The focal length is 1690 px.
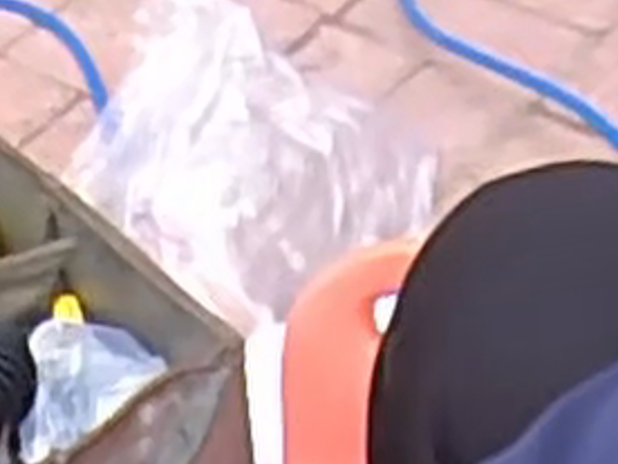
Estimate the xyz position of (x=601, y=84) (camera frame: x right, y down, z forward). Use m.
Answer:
(0.221, -0.112, 1.333)

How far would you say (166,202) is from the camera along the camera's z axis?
3.793 ft

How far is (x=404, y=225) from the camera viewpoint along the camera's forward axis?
123.7cm

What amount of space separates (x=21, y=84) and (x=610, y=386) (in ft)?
3.309

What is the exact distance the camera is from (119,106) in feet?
4.112

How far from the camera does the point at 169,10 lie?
1.249 m

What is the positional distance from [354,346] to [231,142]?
0.264 metres

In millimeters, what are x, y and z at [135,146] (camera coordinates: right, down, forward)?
(-124, -61, 1207)

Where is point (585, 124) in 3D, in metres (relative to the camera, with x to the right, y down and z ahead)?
(0.212, -0.083, 1.348)

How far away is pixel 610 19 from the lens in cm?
137.5

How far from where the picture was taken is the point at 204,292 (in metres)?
1.148

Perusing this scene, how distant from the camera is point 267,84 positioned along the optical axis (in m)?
1.195

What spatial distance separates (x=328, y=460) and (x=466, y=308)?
49.0 cm

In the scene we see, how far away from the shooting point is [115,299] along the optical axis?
3.458 feet

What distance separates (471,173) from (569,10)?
174mm

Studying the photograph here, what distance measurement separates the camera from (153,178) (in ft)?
3.831
